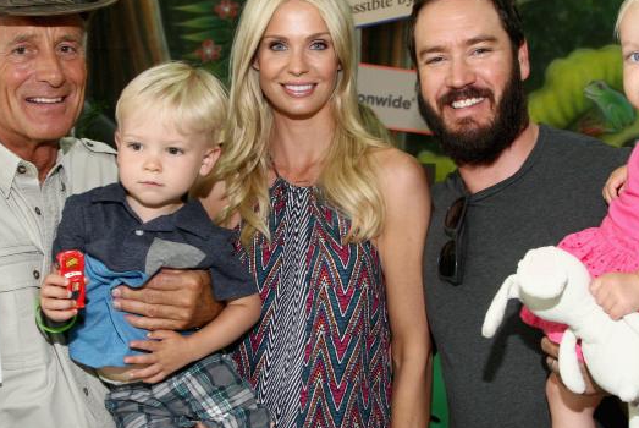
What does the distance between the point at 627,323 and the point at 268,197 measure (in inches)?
47.1

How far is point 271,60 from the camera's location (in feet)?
8.75

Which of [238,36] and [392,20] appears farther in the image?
[392,20]

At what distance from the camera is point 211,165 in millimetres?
2540

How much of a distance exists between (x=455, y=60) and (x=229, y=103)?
74cm

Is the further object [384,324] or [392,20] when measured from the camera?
[392,20]

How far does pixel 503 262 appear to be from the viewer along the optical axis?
2.46m

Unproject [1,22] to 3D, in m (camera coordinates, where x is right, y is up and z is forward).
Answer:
(-0.89, 0.54, 2.50)

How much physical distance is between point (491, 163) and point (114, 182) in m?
1.11

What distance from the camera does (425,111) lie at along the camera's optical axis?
264 centimetres

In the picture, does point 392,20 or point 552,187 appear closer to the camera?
point 552,187

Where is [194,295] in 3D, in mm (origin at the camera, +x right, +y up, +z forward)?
(-339, -221, 2433)

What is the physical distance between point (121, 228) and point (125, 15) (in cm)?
263

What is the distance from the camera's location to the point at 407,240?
2.65m

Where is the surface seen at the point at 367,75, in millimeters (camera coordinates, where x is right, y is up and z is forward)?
(246, 715, 4573)

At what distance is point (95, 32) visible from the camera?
4.72 m

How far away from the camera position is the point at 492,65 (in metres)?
2.55

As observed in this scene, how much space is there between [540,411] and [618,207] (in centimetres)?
64

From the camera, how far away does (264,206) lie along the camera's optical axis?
2.67 metres

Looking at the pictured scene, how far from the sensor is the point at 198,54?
4733 millimetres

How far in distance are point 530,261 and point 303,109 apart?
1026mm
